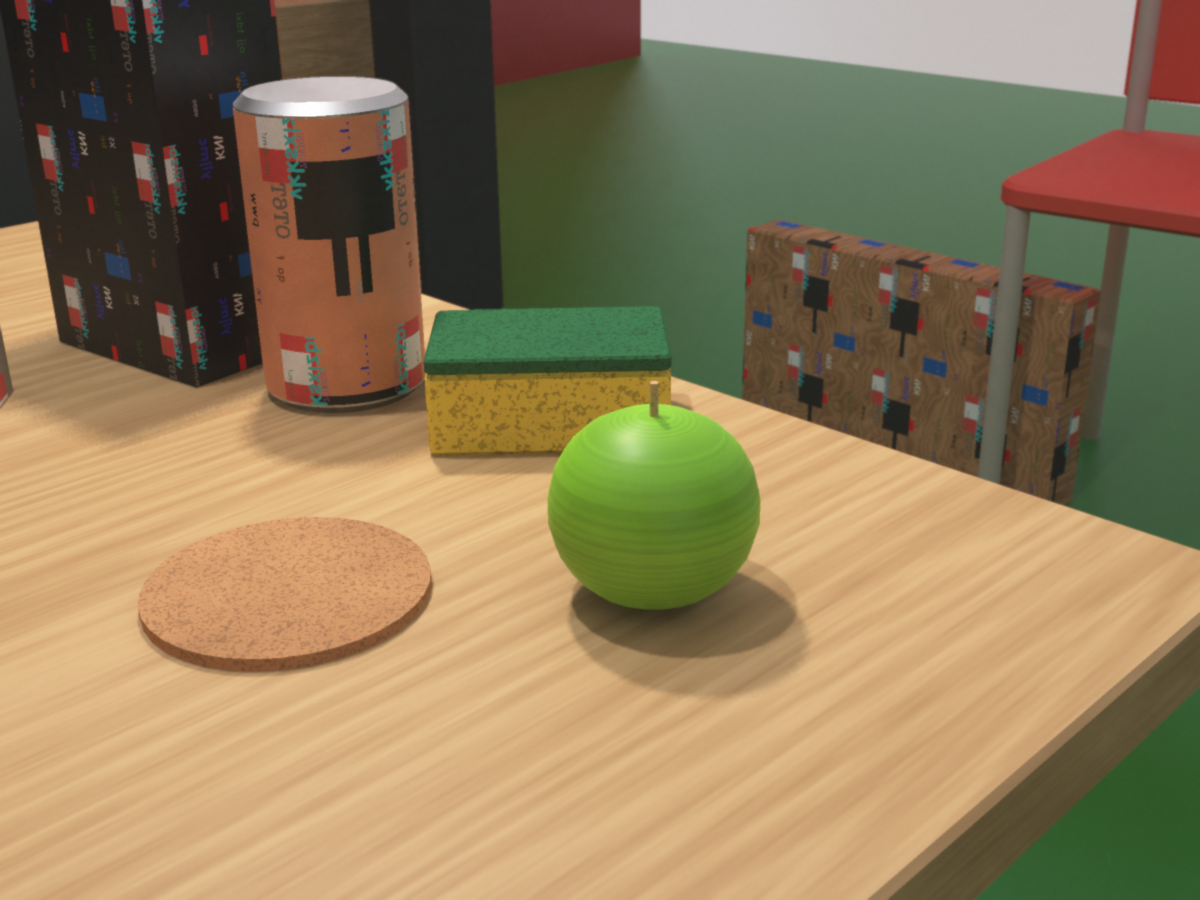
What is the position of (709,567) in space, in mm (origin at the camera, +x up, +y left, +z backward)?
(-33, -31, -391)

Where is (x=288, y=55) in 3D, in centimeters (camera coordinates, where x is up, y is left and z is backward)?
(70.2, 55.4, -248.9)

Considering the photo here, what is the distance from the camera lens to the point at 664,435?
1.285 feet

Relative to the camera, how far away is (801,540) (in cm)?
45.4

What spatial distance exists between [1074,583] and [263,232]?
12.50 inches

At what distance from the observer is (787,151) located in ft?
13.099

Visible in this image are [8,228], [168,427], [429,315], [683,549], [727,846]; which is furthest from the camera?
[8,228]

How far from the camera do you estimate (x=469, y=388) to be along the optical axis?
50.6 centimetres

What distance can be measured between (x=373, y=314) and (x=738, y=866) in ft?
0.976

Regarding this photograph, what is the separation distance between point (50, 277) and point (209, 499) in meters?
0.200

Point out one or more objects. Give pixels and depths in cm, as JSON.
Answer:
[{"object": "can", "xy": [332, 240], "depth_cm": 52.6}]

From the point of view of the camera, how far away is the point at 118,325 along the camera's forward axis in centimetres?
60.5

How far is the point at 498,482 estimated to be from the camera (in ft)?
1.631

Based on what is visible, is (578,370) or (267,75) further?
(267,75)

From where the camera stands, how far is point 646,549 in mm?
384

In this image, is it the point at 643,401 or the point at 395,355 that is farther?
the point at 395,355

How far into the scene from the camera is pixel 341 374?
21.55 inches

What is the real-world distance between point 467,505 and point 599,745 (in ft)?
0.477
